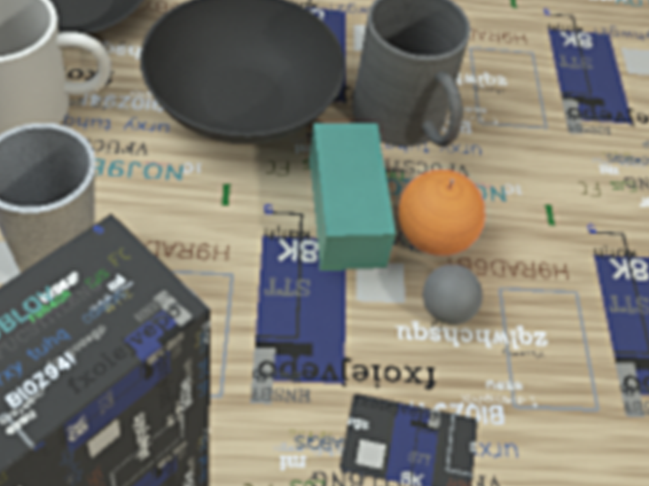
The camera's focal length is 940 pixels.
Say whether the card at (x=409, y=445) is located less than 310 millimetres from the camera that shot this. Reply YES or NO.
NO.

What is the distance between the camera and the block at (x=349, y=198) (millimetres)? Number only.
681

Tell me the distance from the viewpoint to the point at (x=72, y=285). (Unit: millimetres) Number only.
352

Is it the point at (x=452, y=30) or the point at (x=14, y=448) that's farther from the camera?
point at (x=452, y=30)

